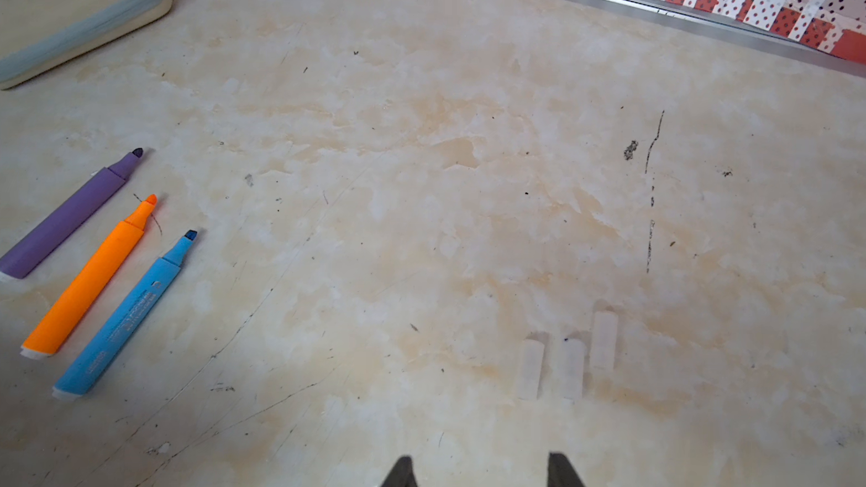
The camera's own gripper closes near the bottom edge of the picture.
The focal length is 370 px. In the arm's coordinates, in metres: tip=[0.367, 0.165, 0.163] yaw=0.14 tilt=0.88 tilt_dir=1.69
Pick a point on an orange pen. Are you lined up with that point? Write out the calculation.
Orange pen: at (90, 276)
Going straight down, the gripper lands at: (477, 462)
Offset right in the image ~ -0.273 m
Offset up in the image ~ 0.107 m
Image right, in the arm's axes = (cos(yaw), sin(yaw)) = (cos(0.14), sin(0.14)) = (0.990, 0.140)
Image up, in the arm's axes = (-sin(yaw), cos(yaw)) = (-0.140, 0.990)
Move = offset right * image right + offset up * image up = -0.273 * (0.990, 0.140) + 0.107 * (-0.140, 0.990) = (-0.285, 0.068) m
New position = tip + move = (0.367, 0.165) + (-0.285, 0.068) = (0.082, 0.233) m
Length of the move = sqrt((-0.285)**2 + 0.068**2) = 0.293 m
Lined up (within 0.02 m)? 0.293 >= 0.02, so no
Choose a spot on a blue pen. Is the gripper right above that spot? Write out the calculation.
Blue pen: at (127, 317)
Going straight down, the gripper lands at: (477, 462)
Offset right in the image ~ -0.239 m
Offset up in the image ~ 0.081 m
Image right, in the arm's axes = (cos(yaw), sin(yaw)) = (cos(0.14), sin(0.14)) = (0.990, 0.140)
Image up, in the arm's axes = (-sin(yaw), cos(yaw)) = (-0.140, 0.990)
Move = offset right * image right + offset up * image up = -0.239 * (0.990, 0.140) + 0.081 * (-0.140, 0.990) = (-0.248, 0.047) m
New position = tip + move = (0.367, 0.165) + (-0.248, 0.047) = (0.119, 0.212) m
Length of the move = sqrt((-0.248)**2 + 0.047**2) = 0.252 m
Lined up (within 0.02 m)? 0.252 >= 0.02, so no
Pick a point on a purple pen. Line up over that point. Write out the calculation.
Purple pen: at (68, 215)
Going straight down, the gripper lands at: (477, 462)
Offset right in the image ~ -0.309 m
Offset up in the image ~ 0.153 m
Image right, in the arm's axes = (cos(yaw), sin(yaw)) = (cos(0.14), sin(0.14)) = (0.990, 0.140)
Image up, in the arm's axes = (-sin(yaw), cos(yaw)) = (-0.140, 0.990)
Move = offset right * image right + offset up * image up = -0.309 * (0.990, 0.140) + 0.153 * (-0.140, 0.990) = (-0.327, 0.108) m
New position = tip + move = (0.367, 0.165) + (-0.327, 0.108) = (0.040, 0.273) m
Length of the move = sqrt((-0.327)**2 + 0.108**2) = 0.344 m
Lined up before the move (within 0.02 m)? 0.344 >= 0.02, so no
